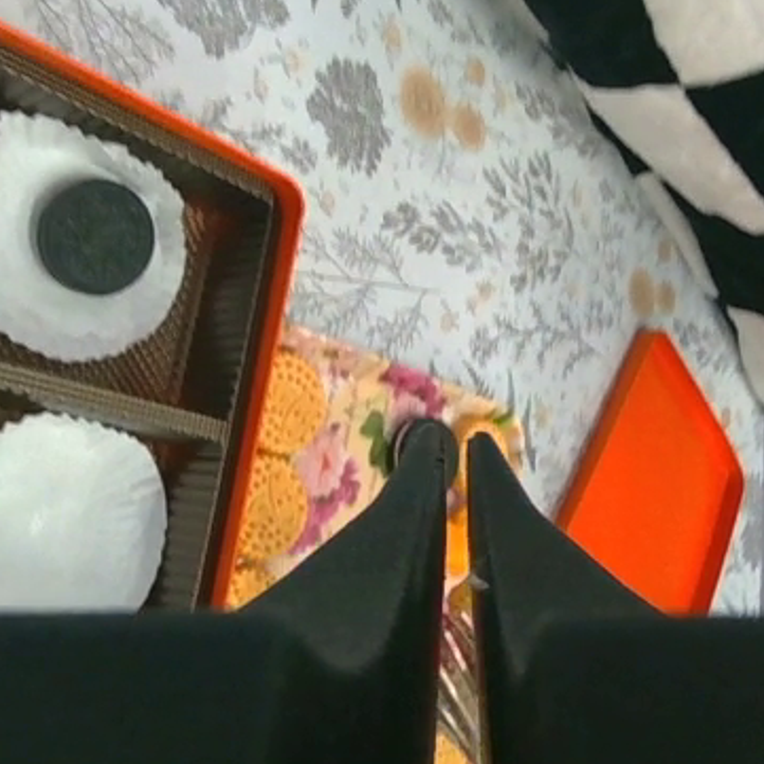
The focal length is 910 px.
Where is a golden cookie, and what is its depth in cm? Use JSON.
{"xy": [297, 403], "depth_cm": 43.0}
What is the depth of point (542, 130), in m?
0.62
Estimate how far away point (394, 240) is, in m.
0.51
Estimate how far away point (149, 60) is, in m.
0.40
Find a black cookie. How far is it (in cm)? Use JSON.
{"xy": [96, 231], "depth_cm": 35.7}
